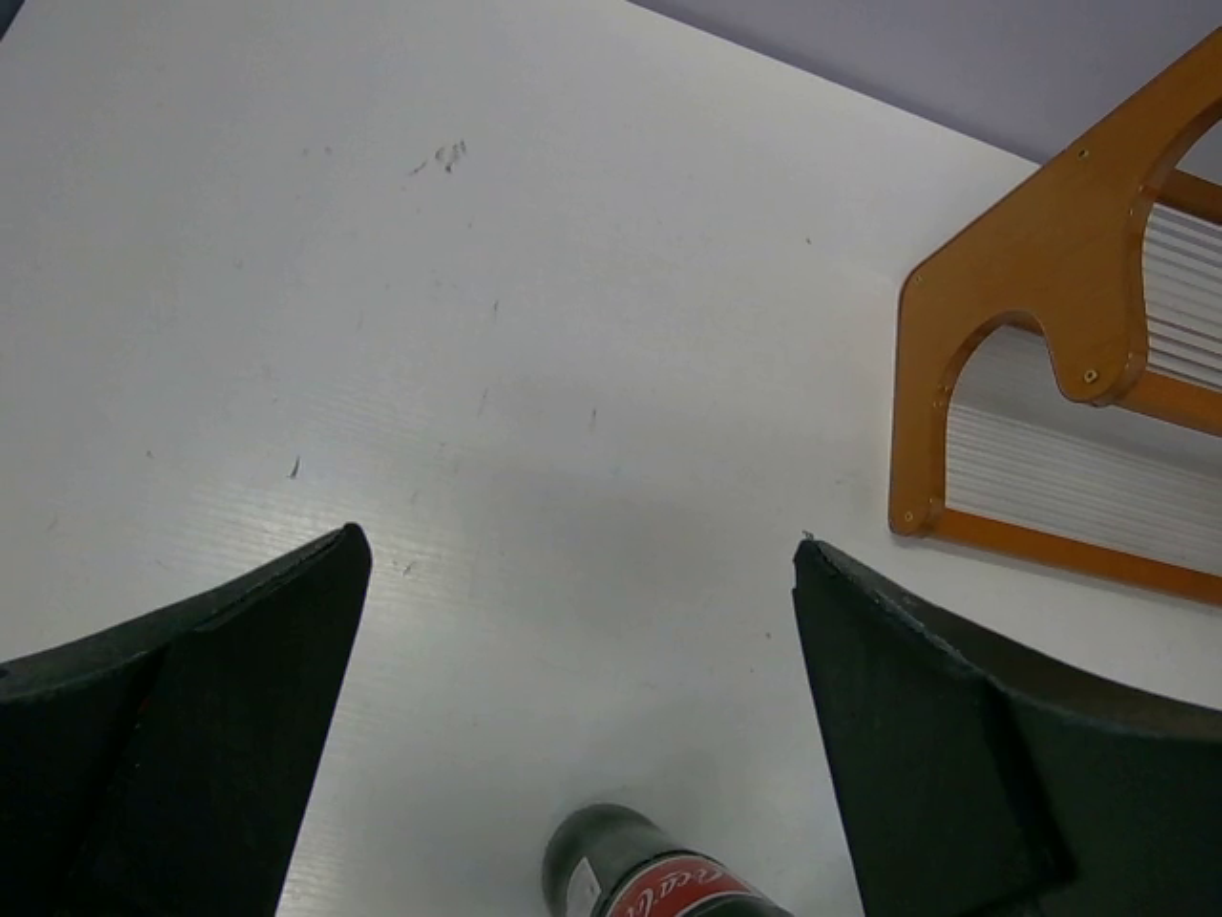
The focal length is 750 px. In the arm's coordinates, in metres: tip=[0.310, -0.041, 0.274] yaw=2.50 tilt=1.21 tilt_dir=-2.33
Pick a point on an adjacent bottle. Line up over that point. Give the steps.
Adjacent bottle: at (613, 864)
Where the gripper would land: (459, 645)
Gap right in the picture ≈ 0.055 m
Gap up in the picture ≈ -0.087 m
Picture right, in the arm's axes = (cos(yaw), sin(yaw)) = (cos(2.50), sin(2.50)) = (-0.801, 0.598)
Picture up, in the arm's axes = (-sin(yaw), cos(yaw)) = (-0.598, -0.801)
Move = gap right · picture right + gap up · picture up = 0.055 · (-0.801, 0.598) + (-0.087) · (-0.598, -0.801) = (0.008, 0.103) m
Goal = tip + move = (0.310, -0.041) + (0.008, 0.103) = (0.318, 0.062) m
Length of the move = √(0.008² + 0.103²) = 0.103 m
Already lined up (within 0.02 m)? 0.103 ≥ 0.02, so no
